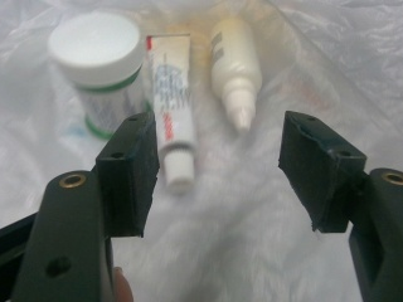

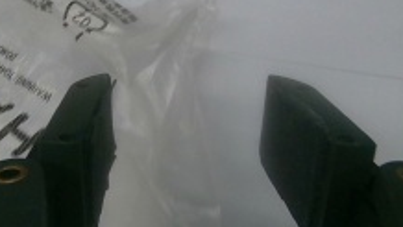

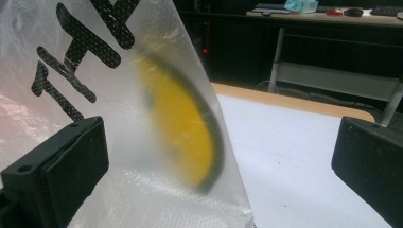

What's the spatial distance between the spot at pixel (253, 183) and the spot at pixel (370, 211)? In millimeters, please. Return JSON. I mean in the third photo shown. {"answer_mm": 128}
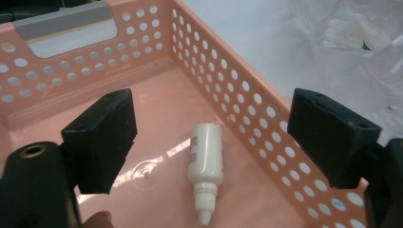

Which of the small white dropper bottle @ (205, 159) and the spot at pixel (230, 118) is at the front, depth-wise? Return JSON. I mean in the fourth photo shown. {"answer": "small white dropper bottle @ (205, 159)"}
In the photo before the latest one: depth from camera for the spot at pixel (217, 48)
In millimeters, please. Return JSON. {"answer_mm": 2158}
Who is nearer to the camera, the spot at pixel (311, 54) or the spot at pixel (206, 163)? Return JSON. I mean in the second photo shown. {"answer": "spot at pixel (206, 163)"}
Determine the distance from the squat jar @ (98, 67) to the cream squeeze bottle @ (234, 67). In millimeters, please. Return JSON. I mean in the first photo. {"answer_mm": 83}
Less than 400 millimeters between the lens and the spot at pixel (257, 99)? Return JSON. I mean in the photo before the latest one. {"answer": false}
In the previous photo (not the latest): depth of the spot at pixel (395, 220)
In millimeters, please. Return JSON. {"answer_mm": 67}
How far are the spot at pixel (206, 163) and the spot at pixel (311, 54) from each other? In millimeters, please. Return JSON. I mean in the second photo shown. {"answer_mm": 67}
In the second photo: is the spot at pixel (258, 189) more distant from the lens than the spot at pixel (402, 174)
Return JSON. {"answer": true}
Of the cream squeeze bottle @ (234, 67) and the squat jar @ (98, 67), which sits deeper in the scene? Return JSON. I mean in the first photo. {"answer": "cream squeeze bottle"}
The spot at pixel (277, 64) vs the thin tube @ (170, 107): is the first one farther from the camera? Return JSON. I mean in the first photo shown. {"answer": true}
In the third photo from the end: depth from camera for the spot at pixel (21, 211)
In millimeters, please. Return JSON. {"answer_mm": 59}
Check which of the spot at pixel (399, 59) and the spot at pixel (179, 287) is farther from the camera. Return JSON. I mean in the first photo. {"answer": "spot at pixel (399, 59)"}
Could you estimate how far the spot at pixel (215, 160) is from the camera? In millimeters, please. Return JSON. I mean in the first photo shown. {"answer_mm": 154}
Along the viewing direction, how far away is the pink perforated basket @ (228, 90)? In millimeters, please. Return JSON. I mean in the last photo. {"answer_mm": 196}
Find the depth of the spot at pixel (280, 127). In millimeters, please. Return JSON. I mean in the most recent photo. {"answer_mm": 157}
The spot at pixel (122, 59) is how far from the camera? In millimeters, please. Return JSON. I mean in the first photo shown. {"answer_mm": 123}
